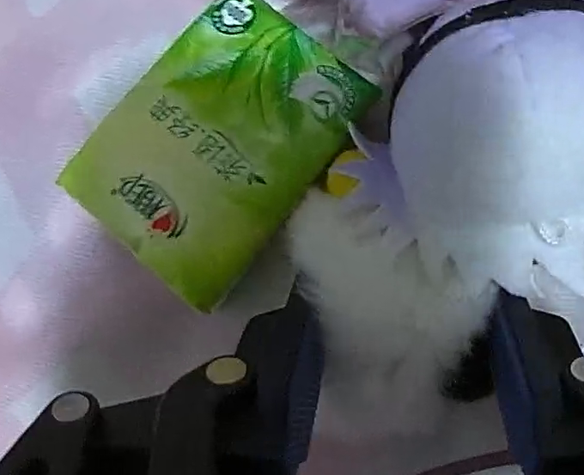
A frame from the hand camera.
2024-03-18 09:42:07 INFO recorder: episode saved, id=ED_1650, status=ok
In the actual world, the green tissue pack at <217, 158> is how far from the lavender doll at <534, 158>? 7.3 centimeters
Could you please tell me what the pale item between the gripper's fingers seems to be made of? Soft, fluffy faux fur
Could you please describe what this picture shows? A green packet with Chinese writing lies on pale pink fabric beside a soft lavender and white plush toy, with dark gripper fingers reaching in from the bottom.
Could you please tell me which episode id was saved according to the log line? The saved episode id is ED_1650.
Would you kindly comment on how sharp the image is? The image is rather soft and slightly grainy, with little fine detail.
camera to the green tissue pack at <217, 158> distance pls 12.6 centimeters
